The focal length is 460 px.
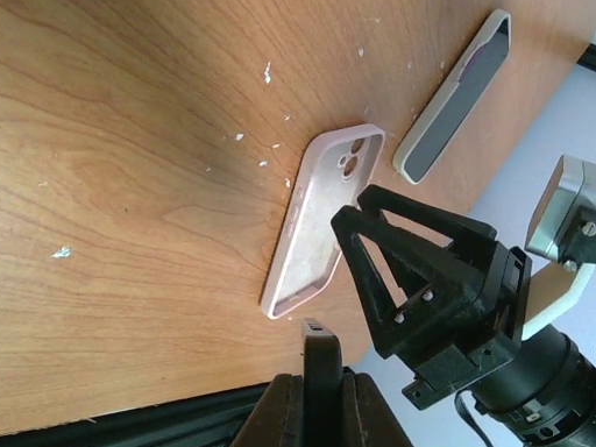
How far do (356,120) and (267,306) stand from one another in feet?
0.483

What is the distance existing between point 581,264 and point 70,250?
21.1 centimetres

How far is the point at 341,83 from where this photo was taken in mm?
257

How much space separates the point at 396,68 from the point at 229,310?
0.641 ft

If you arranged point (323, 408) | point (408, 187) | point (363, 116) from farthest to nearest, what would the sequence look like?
1. point (408, 187)
2. point (363, 116)
3. point (323, 408)

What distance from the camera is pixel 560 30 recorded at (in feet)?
1.860

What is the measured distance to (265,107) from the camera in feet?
0.721

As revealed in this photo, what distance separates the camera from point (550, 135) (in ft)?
2.649

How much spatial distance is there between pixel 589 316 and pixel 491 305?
2.169ft

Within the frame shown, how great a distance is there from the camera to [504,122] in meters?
0.620

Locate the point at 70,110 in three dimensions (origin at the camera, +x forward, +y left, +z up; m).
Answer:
(0.148, 0.073, 0.036)

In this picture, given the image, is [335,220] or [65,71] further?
[335,220]

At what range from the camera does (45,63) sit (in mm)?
134

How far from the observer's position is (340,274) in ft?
1.472

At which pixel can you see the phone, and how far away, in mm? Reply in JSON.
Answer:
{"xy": [321, 354], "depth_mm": 87}

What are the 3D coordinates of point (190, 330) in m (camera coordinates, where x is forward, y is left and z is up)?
(0.286, 0.067, -0.067)

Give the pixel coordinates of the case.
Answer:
(323, 220)

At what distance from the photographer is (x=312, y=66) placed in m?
0.229

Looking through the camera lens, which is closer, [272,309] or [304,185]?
[304,185]
